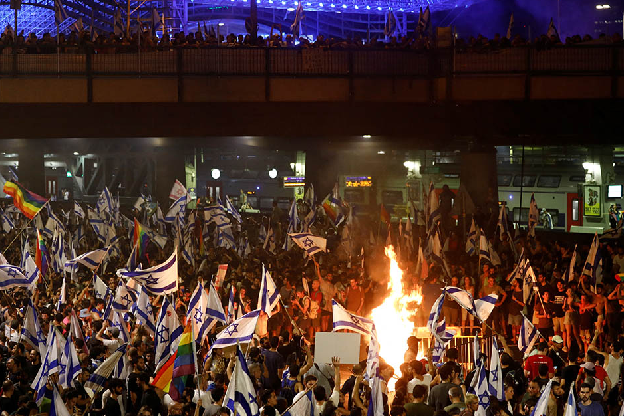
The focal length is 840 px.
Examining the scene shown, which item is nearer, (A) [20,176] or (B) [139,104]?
(B) [139,104]

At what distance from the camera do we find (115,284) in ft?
59.7

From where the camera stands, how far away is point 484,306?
44.8 feet

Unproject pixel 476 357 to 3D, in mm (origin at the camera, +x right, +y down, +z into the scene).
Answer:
(2169, 1975, 11042)

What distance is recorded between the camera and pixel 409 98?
28.2m

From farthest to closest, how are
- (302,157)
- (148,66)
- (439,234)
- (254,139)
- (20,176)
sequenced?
(302,157) > (20,176) > (254,139) > (148,66) > (439,234)

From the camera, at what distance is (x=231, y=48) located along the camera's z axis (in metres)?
27.7

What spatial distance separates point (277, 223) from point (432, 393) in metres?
20.6

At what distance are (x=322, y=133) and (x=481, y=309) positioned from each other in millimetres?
16407

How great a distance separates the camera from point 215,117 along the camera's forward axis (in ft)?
95.8

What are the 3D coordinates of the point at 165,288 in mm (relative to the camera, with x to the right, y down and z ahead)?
(-2542, 1395, 14796)

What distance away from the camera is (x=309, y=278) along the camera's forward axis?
2002 cm

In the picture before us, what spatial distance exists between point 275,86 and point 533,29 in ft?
131

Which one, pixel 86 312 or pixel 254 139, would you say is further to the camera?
pixel 254 139

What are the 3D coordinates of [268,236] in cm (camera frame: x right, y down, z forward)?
(-128, 85, 2475)

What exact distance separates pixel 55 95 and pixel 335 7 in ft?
135

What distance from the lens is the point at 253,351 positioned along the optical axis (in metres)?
12.0

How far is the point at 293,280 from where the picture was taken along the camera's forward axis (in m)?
19.0

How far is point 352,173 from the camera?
151ft

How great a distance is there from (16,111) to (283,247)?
1055 centimetres

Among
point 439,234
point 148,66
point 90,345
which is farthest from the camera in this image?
point 148,66

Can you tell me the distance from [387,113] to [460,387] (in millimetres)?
19754

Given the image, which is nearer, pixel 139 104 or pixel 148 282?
pixel 148 282
